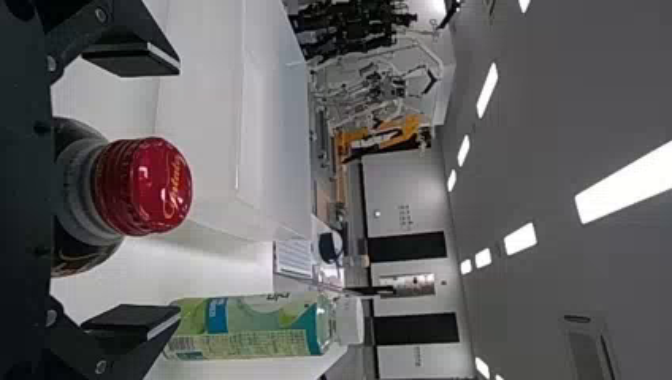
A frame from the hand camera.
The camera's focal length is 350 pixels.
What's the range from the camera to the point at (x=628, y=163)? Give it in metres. Roughly 2.573 m.
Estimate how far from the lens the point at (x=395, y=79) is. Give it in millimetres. About 3963 mm.
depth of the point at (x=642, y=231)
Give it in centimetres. Somewhere near 249.2 cm.
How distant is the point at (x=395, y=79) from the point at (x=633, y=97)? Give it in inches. Roughly 86.1 in in a straight line.
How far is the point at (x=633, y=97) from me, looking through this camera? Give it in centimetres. 249.0 cm or so.
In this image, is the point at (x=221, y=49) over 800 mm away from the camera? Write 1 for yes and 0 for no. 0
